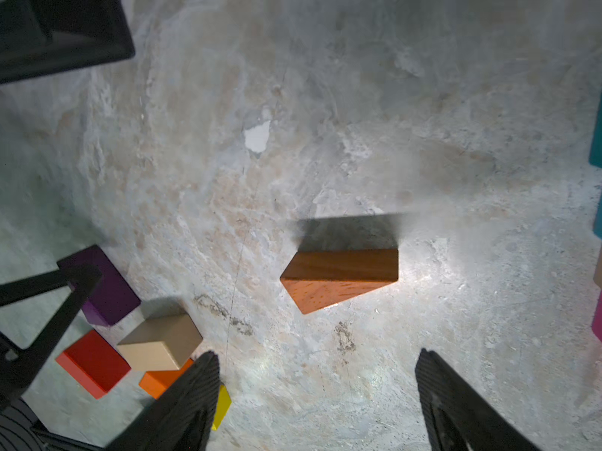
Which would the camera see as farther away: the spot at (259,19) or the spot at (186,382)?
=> spot at (259,19)
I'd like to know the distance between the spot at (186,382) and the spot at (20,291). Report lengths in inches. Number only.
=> 8.3
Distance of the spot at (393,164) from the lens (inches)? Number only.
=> 4.9
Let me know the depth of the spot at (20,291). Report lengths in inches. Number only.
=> 7.8
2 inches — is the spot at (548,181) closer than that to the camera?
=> no
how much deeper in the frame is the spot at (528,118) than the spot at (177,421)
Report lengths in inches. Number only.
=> 1.2
